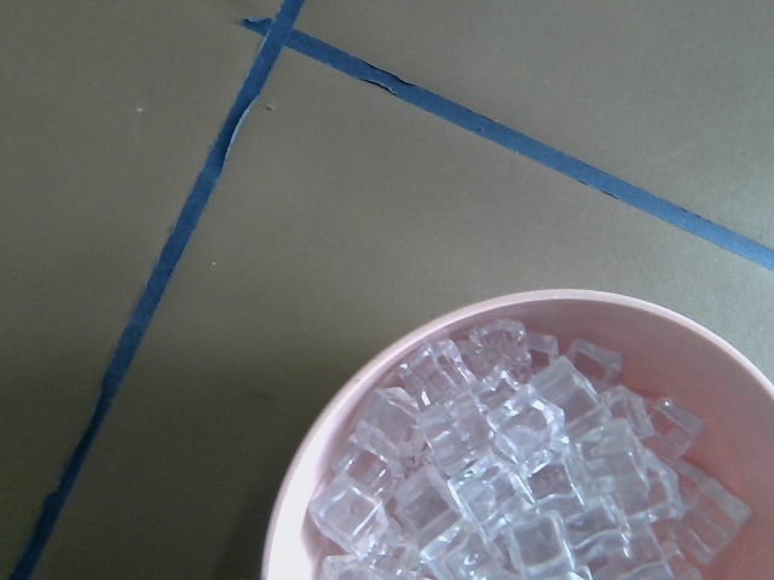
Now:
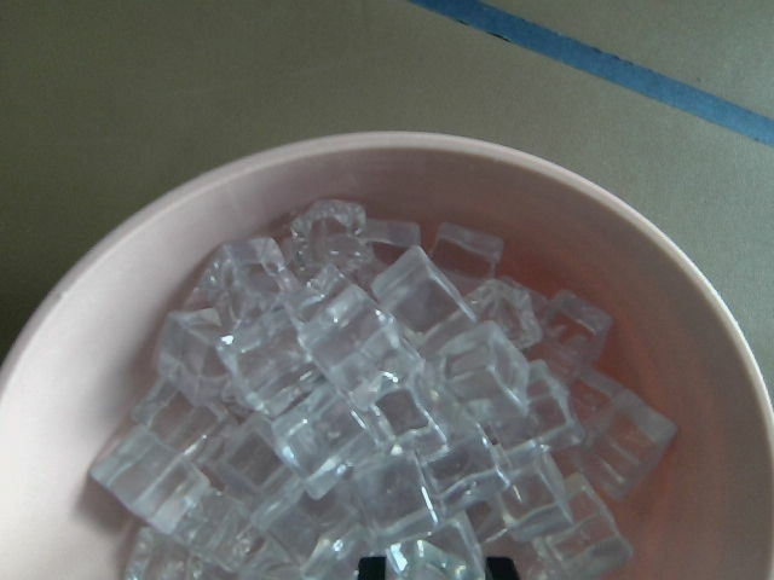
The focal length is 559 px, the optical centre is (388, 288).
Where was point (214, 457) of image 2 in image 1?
[392, 503]
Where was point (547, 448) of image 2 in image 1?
[654, 518]
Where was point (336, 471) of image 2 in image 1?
[497, 522]
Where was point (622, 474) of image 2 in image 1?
[707, 545]
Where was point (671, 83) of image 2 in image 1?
[740, 238]
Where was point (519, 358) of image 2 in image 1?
[640, 447]
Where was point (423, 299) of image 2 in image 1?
[571, 397]
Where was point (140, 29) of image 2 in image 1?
[345, 171]
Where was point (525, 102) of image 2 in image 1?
[626, 244]
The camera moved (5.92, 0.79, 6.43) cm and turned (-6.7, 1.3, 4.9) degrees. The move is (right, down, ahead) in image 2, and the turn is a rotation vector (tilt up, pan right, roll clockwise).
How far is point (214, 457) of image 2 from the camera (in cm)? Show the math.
Same point in image 1: (392, 503)
Lens distortion: small
Without the rotation = (392, 503) rotated by (6.7, -1.3, -4.9) degrees = (394, 430)
Shift in x = 394 - 214 = 180 px
Pixels from centre = 394 - 388 = 6 px
Depth = (focal length * move right - pixels from centre * move ahead) / shift = (559 * 5.92 - 6 * 6.43) / 180 = (3309.28 - 38.58) / 180 = 3270.7 / 180 = 18.2 cm
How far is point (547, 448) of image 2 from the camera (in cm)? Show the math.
Same point in image 1: (654, 518)
Lens distortion: small
Without the rotation = (654, 518) rotated by (6.7, -1.3, -4.9) degrees = (644, 421)
Shift in x = 644 - 547 = 97 px
Pixels from centre = 644 - 388 = 256 px
Depth = (focal length * move right - pixels from centre * move ahead) / shift = (559 * 5.92 - 256 * 6.43) / 97 = (3309.28 - 1646.08) / 97 = 1663.2 / 97 = 17.1 cm
